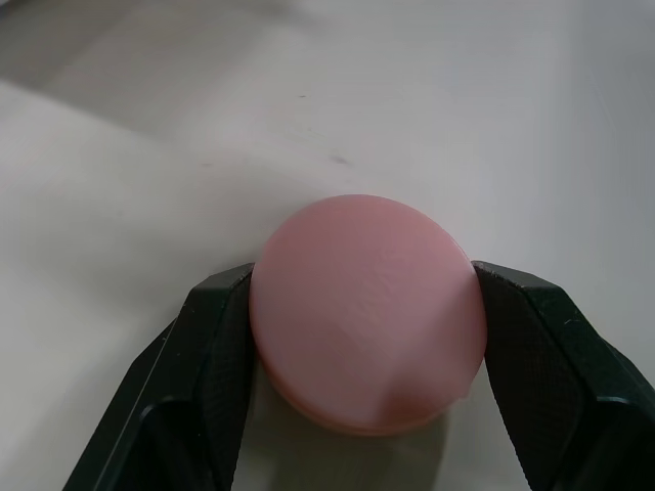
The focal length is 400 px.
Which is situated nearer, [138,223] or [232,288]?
[232,288]

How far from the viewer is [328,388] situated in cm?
7.6

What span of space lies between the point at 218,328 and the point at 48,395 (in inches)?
2.08

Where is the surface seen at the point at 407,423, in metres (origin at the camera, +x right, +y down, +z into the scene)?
(0.015, 0.034, 0.076)

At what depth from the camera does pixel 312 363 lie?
0.078m

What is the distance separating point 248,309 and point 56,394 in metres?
0.048

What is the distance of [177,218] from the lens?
113mm

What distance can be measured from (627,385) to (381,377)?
39 millimetres

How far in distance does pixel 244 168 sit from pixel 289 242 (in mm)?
43

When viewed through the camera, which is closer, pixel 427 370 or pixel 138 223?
pixel 427 370

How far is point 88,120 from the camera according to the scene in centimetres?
12.1

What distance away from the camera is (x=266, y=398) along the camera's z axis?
86mm

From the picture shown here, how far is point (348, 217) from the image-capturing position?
0.094 meters

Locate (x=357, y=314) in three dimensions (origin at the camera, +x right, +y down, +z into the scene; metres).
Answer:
(0.006, 0.014, 0.082)

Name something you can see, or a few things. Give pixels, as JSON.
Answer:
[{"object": "cream table", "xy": [491, 123]}]

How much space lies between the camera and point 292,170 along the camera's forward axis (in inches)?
4.92

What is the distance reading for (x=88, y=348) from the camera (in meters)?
0.094

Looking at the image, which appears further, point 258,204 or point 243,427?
point 258,204
